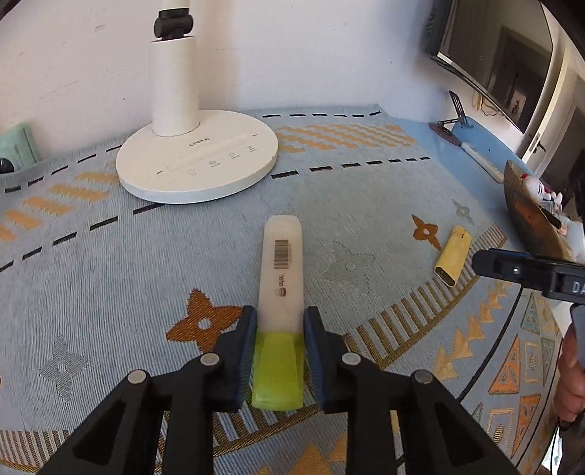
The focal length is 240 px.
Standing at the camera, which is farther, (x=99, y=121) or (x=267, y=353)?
(x=99, y=121)

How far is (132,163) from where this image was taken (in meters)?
0.169

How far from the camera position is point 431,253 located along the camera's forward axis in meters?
0.187

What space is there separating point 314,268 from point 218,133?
16.2 centimetres

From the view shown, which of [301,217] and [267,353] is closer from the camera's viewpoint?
[267,353]

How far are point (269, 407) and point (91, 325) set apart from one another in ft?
0.366

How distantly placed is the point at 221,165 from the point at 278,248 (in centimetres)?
9.1

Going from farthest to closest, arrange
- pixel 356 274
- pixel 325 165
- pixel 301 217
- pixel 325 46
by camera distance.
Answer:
pixel 325 46, pixel 325 165, pixel 301 217, pixel 356 274

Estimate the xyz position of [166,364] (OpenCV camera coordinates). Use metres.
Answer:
(-0.064, 0.065, 0.100)

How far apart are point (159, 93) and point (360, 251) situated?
22.1cm

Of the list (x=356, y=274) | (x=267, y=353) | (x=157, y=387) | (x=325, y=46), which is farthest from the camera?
(x=325, y=46)

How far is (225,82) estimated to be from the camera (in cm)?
25.2

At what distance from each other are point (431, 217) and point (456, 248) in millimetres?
49

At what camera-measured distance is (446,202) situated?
9.82 inches

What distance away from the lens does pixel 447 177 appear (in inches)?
11.63

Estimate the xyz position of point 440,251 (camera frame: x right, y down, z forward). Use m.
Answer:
(0.135, 0.011, 0.191)

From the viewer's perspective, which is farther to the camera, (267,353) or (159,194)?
(159,194)

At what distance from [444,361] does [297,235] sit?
134 millimetres

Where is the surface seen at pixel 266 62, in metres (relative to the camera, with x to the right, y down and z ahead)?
(-0.030, -0.228, 0.253)

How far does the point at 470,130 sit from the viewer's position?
44.1cm

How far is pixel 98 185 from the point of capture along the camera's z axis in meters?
0.169

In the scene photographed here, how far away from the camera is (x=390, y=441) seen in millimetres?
40

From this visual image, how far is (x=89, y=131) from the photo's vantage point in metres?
0.195
